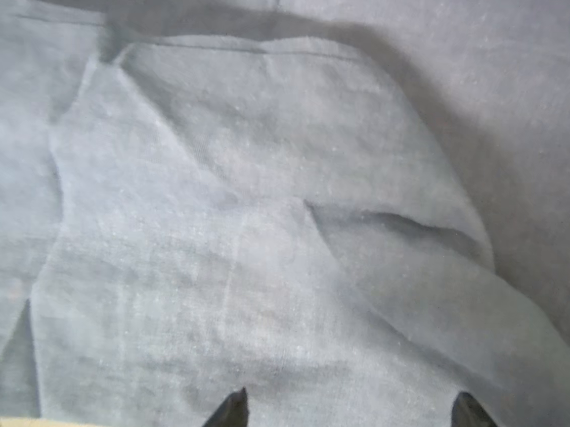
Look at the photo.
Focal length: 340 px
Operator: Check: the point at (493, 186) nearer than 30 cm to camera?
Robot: yep
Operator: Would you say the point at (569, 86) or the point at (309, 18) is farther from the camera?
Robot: the point at (309, 18)
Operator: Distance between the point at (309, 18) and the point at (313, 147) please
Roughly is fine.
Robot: approx. 6 cm
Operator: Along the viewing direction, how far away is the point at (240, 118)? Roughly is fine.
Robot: approx. 13 cm
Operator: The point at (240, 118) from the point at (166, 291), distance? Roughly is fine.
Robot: approx. 7 cm
